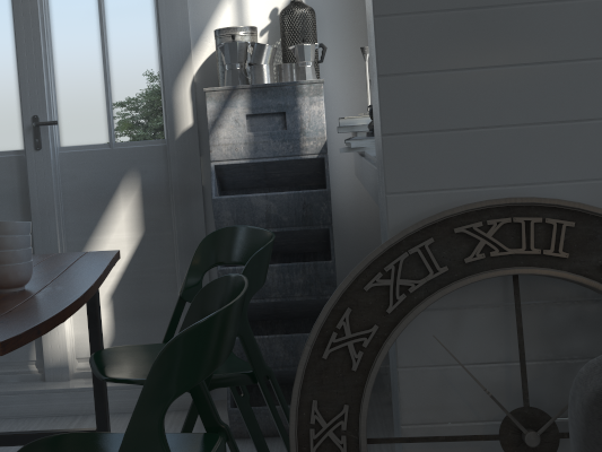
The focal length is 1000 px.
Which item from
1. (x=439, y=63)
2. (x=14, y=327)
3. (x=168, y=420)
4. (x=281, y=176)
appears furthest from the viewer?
(x=168, y=420)

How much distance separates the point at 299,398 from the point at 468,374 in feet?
1.44

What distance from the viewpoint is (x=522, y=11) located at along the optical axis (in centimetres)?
249

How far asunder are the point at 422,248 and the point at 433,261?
4cm

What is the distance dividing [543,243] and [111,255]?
5.49 ft

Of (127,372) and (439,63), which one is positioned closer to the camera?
(439,63)

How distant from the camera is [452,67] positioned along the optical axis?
251cm

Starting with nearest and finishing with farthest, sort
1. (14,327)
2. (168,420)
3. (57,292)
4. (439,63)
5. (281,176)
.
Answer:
(14,327) < (439,63) < (57,292) < (281,176) < (168,420)

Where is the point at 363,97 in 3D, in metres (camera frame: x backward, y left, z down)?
(-4.85, -0.30, -0.62)

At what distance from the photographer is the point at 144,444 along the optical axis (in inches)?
79.9

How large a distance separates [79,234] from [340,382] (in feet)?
9.15

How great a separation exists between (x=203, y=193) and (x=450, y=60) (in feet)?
8.41

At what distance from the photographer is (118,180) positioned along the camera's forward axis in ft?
16.2

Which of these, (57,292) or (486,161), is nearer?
(486,161)

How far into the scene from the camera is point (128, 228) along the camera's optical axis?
16.3ft

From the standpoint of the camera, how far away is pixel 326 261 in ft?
13.8

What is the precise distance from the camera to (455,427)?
2608mm

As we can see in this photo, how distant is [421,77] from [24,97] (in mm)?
2882

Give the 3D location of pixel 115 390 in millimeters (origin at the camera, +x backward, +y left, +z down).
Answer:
(-4853, 900, 798)

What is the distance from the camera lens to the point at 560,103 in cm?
252

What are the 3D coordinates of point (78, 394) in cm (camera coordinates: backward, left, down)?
(-485, 108, 82)

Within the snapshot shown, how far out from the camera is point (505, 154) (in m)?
2.53

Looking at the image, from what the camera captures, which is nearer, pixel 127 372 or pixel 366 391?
pixel 366 391
